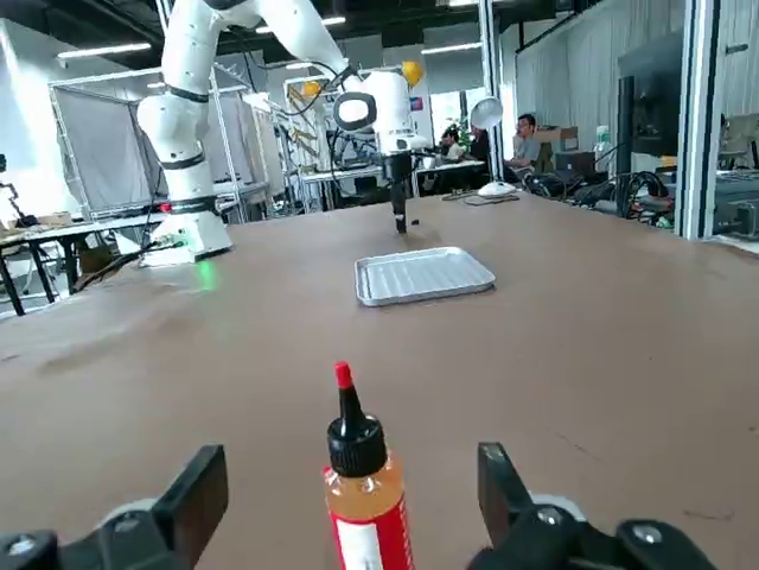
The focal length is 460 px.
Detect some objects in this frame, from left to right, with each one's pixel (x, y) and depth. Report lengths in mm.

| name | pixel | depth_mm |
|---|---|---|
| clear plastic bottle | [364, 488] | 179 |
| silver metal tray | [408, 277] | 748 |
| white desk lamp | [488, 113] | 1532 |
| black monitor | [655, 68] | 1269 |

